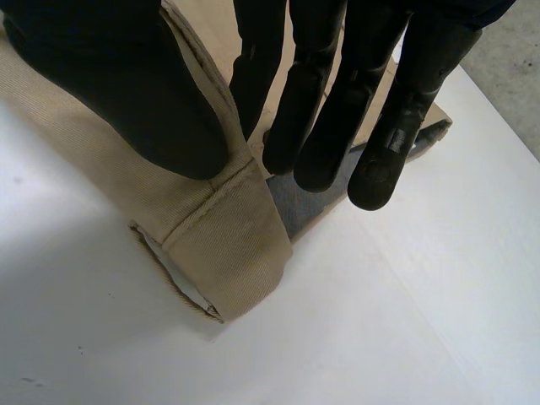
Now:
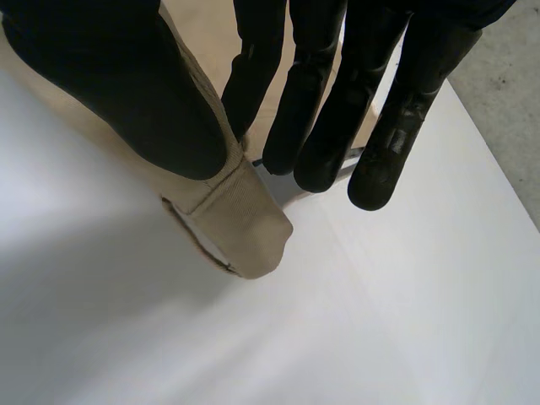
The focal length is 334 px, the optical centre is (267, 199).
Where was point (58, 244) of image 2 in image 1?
out of view
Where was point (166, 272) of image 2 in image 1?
[142, 332]
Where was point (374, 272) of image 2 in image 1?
[434, 298]
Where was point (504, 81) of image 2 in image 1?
[530, 64]
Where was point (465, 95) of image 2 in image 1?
[486, 85]
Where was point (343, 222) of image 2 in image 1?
[386, 234]
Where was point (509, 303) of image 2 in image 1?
out of view
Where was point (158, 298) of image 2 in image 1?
[129, 378]
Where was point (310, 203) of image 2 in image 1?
[343, 214]
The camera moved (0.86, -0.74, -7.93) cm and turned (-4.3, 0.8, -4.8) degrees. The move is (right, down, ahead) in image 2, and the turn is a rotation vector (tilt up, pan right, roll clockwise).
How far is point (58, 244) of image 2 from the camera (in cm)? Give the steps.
Same point in image 1: out of view, so can't triangulate
Depth ≈ 19.3 cm
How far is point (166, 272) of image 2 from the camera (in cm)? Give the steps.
Same point in image 1: (142, 332)
Lens distortion: small
Without the rotation = (142, 332) rotated by (4.3, -0.8, 4.8) degrees = (130, 294)
Shift in x = 130 − 166 = -36 px
Pixels from centre = 130 − 267 = -137 px
Depth = (focal length × move right − pixels from centre × move ahead) / shift = (334 × 0.86 − (-137) × (-7.93)) / (-36) = (287.24 − 1086.41) / (-36) = -799.17 / (-36) = 22.2 cm
